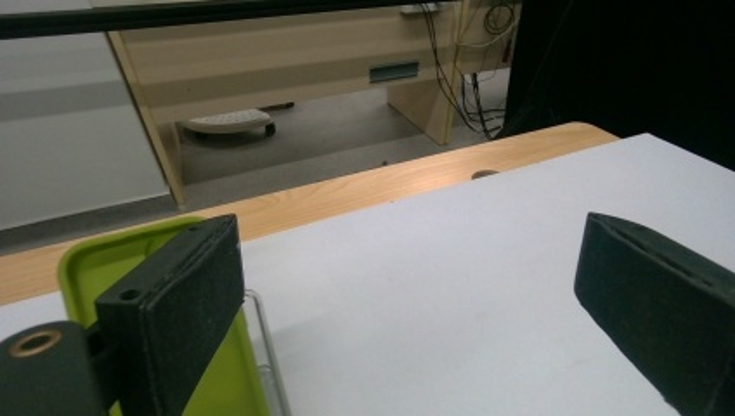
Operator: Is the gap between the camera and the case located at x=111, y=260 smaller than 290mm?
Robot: yes
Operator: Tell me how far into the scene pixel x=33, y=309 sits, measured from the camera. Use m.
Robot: roughly 0.290m
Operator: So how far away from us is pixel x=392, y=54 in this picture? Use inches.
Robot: roughly 56.3in
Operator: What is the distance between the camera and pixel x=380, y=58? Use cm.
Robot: roughly 141.9cm
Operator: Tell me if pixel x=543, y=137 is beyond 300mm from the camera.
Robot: yes
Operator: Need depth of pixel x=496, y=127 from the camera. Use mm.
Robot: roughly 1826mm
